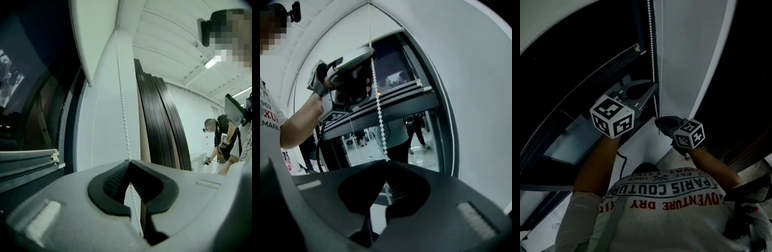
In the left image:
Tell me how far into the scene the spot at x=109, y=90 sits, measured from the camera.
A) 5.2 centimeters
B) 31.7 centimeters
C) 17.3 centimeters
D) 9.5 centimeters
B
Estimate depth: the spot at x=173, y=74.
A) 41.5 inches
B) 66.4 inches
B
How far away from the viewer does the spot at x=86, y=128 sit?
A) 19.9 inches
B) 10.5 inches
B
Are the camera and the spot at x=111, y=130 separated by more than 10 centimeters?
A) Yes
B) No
A
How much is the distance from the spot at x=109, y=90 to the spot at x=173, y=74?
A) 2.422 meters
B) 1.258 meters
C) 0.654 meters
A
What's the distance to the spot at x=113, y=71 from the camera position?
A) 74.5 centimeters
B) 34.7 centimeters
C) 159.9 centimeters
B
